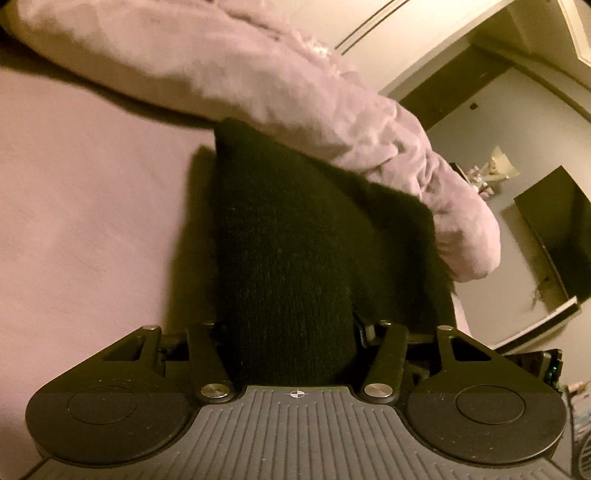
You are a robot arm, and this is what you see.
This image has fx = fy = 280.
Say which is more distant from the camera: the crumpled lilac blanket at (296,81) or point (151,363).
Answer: the crumpled lilac blanket at (296,81)
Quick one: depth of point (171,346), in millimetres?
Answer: approx. 84 mm
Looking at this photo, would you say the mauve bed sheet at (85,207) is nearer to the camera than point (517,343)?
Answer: yes
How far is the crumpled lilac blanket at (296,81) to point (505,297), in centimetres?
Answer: approx. 208.7 cm
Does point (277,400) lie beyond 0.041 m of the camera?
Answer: yes
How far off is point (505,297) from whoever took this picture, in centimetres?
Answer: approx. 157.9 cm
